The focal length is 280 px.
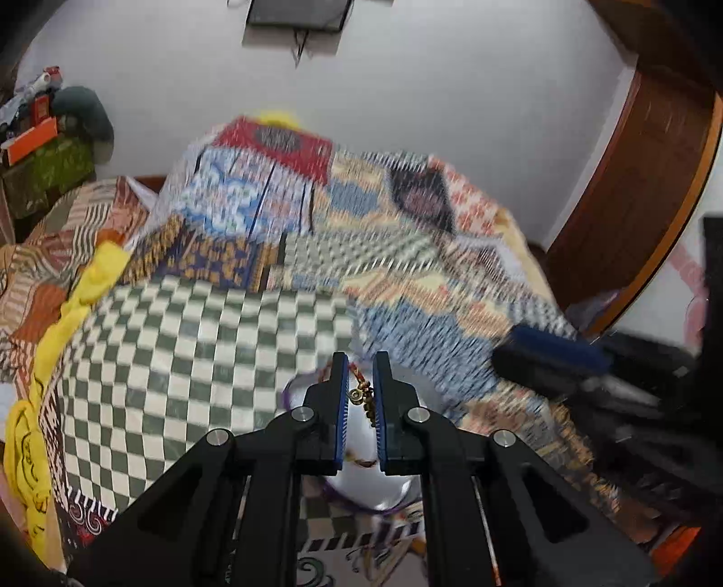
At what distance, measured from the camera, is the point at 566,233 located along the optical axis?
164.4 centimetres

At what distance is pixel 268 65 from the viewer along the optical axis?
0.84 meters

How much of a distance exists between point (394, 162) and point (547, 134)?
4.535ft

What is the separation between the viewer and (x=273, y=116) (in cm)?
102.6

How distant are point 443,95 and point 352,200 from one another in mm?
1027

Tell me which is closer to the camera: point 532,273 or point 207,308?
point 207,308

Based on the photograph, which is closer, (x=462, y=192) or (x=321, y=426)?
(x=321, y=426)

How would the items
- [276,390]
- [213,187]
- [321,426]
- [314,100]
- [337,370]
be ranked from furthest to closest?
[314,100] → [213,187] → [276,390] → [337,370] → [321,426]

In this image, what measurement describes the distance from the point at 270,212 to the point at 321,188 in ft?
0.48

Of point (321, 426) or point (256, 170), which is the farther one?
point (256, 170)

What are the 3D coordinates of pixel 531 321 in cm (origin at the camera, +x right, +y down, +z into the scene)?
(20.8, 3.8, 29.5)

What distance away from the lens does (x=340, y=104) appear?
1.05 meters

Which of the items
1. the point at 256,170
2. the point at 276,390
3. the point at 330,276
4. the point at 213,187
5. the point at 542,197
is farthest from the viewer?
the point at 542,197

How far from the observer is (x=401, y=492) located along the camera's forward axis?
0.402 feet

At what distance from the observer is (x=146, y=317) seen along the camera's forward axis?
6.16 inches

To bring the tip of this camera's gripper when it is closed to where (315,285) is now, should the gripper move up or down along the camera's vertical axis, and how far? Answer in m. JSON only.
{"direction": "up", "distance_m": 0.039}

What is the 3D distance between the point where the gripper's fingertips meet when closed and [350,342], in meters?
0.08

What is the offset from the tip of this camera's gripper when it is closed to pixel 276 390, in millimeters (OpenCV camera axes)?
(-58, 33, 43)

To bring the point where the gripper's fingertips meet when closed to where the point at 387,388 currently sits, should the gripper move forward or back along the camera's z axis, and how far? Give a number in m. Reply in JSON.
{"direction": "back", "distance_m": 0.038}

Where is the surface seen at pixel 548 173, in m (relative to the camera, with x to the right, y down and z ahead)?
(1.250, -0.789, 1.434)

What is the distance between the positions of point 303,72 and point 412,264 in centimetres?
112.0

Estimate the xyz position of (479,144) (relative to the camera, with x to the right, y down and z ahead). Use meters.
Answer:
(0.643, -0.802, 1.277)

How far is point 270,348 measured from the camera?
18.6 centimetres

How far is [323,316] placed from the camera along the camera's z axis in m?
0.21

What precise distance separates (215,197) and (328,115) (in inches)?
39.47

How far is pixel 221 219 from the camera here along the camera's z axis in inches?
12.78

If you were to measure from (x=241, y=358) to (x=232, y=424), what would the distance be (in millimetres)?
46
